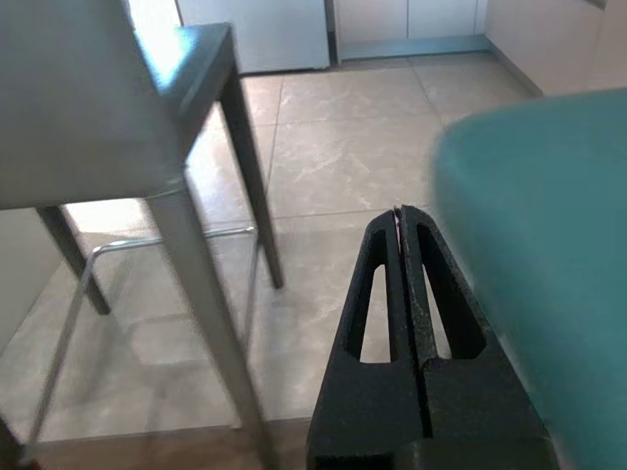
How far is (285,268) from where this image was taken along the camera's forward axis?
1141 mm

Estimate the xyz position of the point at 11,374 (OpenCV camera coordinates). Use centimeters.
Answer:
(-60.0, 28.1, 98.3)

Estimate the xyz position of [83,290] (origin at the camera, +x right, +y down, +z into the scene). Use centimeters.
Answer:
(-44.6, 10.8, 94.8)

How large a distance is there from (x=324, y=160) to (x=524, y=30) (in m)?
0.942

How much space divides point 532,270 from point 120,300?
1060mm

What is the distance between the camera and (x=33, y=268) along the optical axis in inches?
45.13

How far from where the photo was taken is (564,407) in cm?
17.7

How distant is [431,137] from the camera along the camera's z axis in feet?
5.170

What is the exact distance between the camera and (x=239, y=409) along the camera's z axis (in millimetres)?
650

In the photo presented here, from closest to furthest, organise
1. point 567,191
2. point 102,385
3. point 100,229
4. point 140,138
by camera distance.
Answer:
1. point 567,191
2. point 140,138
3. point 102,385
4. point 100,229

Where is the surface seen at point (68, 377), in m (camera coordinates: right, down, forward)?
(-0.480, 0.282, 0.960)

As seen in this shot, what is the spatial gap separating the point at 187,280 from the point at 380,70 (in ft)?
6.089

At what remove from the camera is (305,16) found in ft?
6.581

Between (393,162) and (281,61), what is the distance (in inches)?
37.44

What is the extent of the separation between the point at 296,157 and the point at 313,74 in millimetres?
750

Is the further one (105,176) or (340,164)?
(340,164)

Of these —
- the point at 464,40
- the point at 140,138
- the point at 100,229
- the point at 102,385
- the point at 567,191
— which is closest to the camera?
the point at 567,191

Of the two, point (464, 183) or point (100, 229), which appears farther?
point (100, 229)

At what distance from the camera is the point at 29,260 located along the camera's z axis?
1.139 metres

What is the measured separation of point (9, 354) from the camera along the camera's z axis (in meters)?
1.024

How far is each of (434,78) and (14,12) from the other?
6.127 feet

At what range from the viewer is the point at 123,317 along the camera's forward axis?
3.492ft

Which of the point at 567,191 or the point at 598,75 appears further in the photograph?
the point at 598,75
